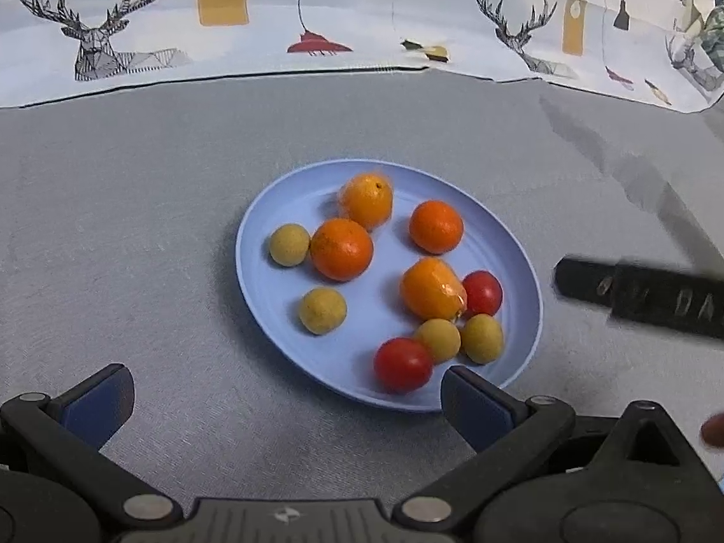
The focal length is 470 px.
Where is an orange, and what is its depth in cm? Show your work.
Pixel: (340, 244)
Opposite edges: (319, 227), (362, 271)
Size in the image = sqrt((362 - 319)^2 + (271 - 227)^2) = 62 px
Actual size ≈ 3.7 cm
Depth = focal length * actual size / size in the image = 470 * 3.7 / 62 = 28.0 cm
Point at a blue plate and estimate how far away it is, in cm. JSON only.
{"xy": [340, 359], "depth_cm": 25.8}
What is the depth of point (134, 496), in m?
0.062
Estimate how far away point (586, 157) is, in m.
0.457
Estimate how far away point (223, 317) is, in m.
0.273
